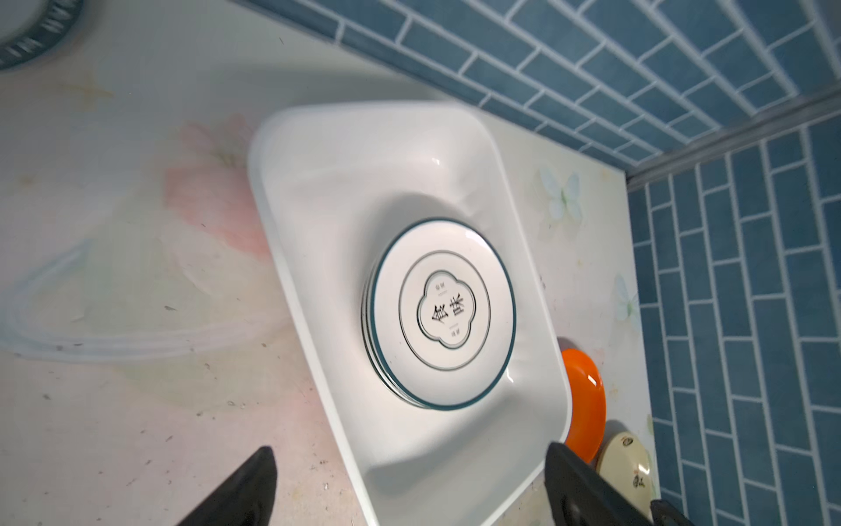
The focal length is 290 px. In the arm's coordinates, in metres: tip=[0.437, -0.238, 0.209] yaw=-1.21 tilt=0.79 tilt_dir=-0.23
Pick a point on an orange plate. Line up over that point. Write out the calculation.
Orange plate: pixel (585, 435)
Where the gripper would land: (296, 382)
Error right in the picture ≈ 0.401 m
Error up in the picture ≈ -0.095 m
Picture right, in the arm's axes = (cos(yaw), sin(yaw)) = (cos(-1.21), sin(-1.21)) = (0.353, -0.936)
Picture up, in the arm's axes = (-sin(yaw), cos(yaw)) = (0.936, 0.353)
Move = error right · picture right + error up · picture up = 0.401 · (0.353, -0.936) + (-0.095) · (0.936, 0.353) = (0.053, -0.409) m
Goal = tip + move = (0.437, -0.238) + (0.053, -0.409) = (0.490, -0.647) m
Distance to move = √(0.053² + (-0.409)²) = 0.412 m
Lined up before moving (within 0.02 m)? 0.412 ≥ 0.02, so no
